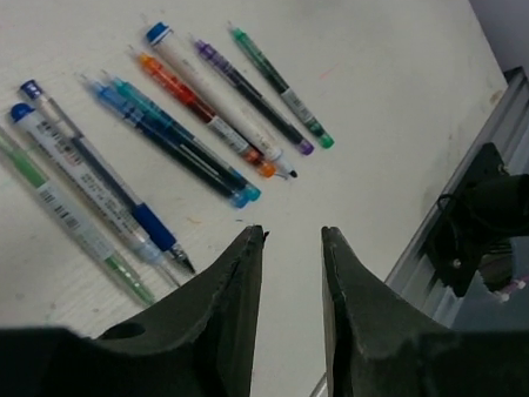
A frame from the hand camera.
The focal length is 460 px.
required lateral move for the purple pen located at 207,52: left
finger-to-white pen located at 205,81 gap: 6.8 inches
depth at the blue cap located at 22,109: 8.6 inches
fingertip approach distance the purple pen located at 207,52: 6.8 inches
